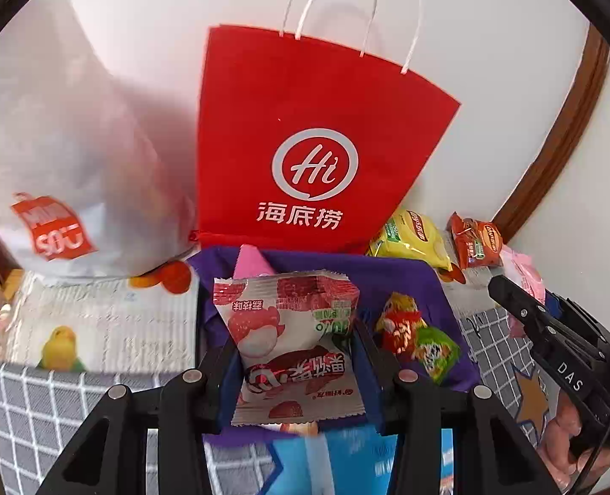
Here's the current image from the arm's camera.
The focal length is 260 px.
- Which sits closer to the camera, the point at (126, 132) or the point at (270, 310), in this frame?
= point at (270, 310)
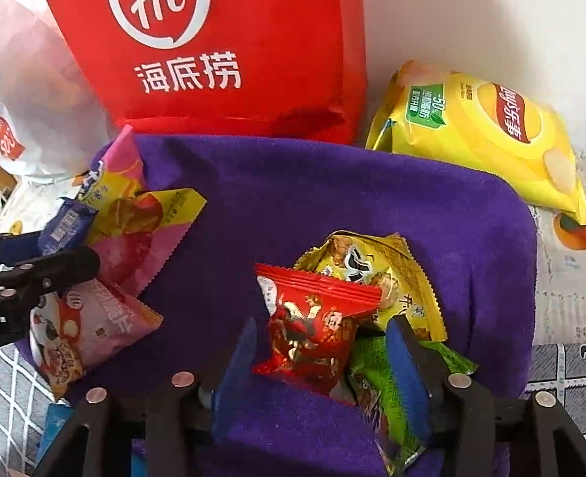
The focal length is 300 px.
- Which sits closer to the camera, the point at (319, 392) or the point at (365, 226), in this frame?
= point at (319, 392)
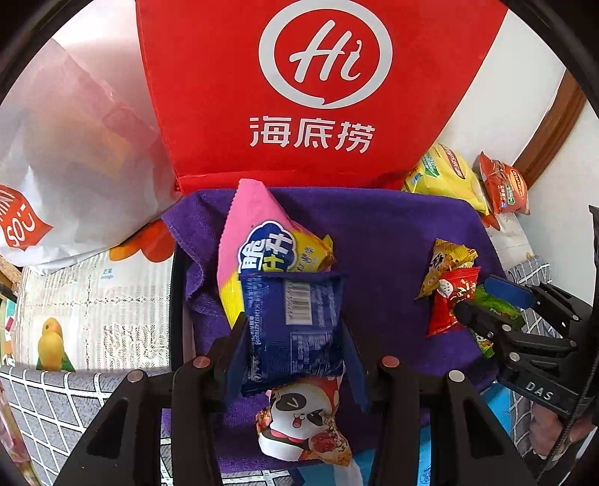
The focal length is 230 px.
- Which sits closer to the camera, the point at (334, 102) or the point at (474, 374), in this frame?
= point at (334, 102)
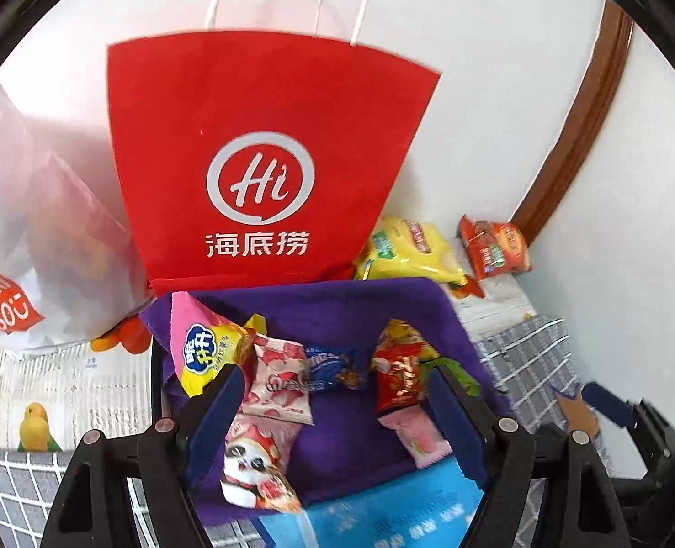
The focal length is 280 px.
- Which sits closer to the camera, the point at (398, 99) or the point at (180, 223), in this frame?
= point at (398, 99)
